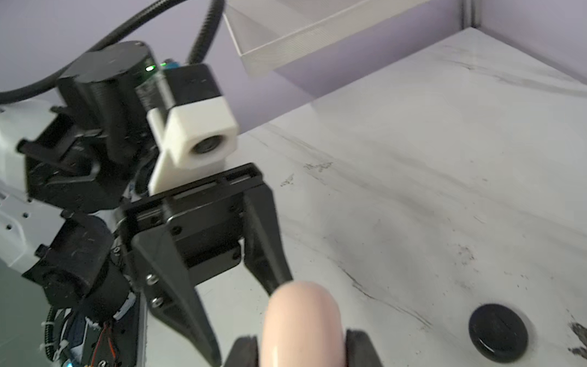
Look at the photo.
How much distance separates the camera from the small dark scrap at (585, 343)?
About 34.3 centimeters.
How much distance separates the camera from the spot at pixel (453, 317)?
About 39.2 centimeters.
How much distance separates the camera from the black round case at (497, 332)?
About 35.0 centimeters.
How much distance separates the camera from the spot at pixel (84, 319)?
About 52.2 centimeters.
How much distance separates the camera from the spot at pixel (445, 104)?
About 60.2 centimeters.
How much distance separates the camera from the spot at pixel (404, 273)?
About 43.8 centimeters.
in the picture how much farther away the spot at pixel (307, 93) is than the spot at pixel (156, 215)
About 52.6 centimeters.
